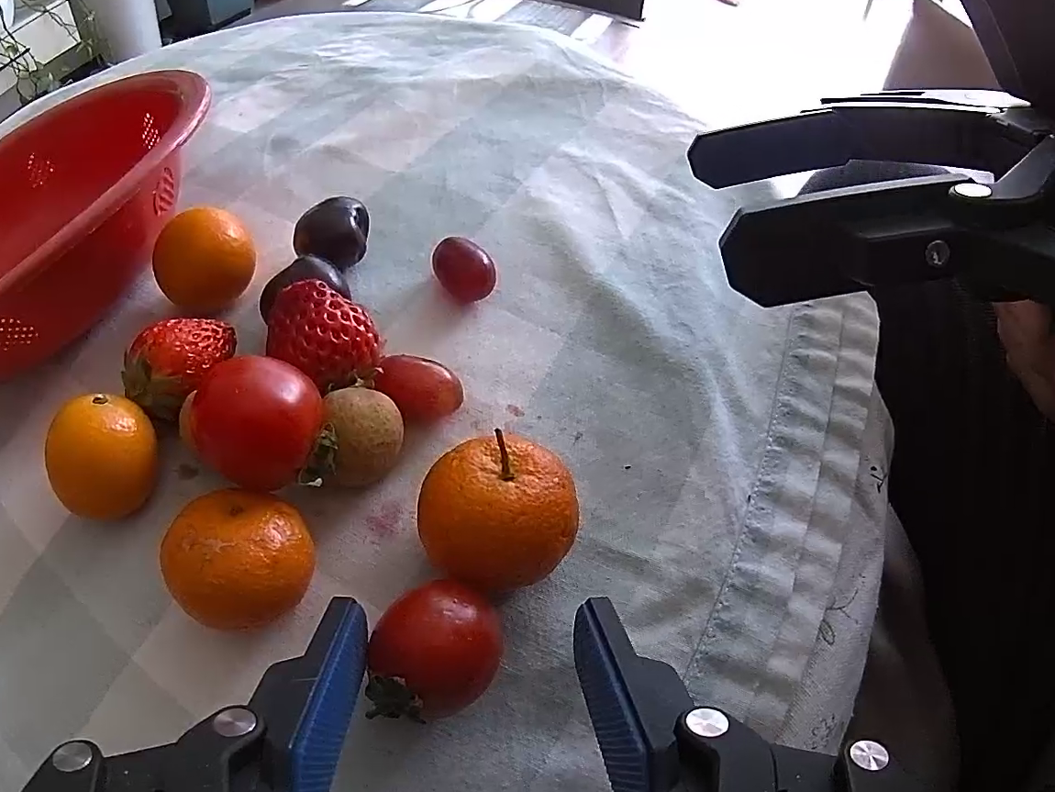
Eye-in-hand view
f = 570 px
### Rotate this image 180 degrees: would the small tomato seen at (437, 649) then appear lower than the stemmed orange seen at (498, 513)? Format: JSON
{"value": "no"}

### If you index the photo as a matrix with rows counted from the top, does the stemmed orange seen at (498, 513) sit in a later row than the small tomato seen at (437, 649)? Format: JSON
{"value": "no"}

